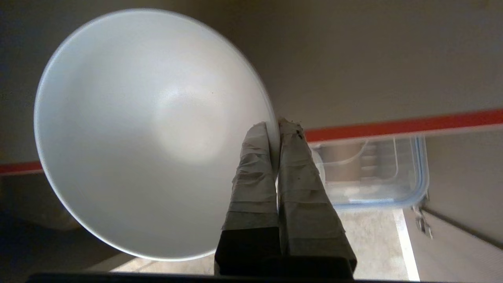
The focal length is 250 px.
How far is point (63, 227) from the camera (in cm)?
35.3
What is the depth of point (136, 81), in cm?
15.1
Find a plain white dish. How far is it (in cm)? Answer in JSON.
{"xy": [152, 101], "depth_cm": 16.2}
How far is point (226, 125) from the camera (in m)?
0.160
